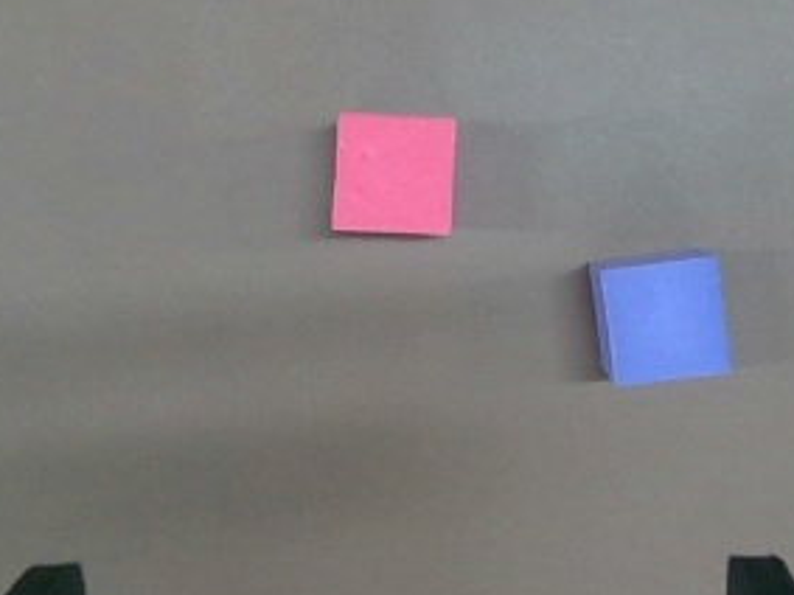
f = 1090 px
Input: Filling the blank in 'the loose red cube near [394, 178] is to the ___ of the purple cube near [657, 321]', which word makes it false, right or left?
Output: right
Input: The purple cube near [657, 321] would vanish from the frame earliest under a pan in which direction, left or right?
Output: left
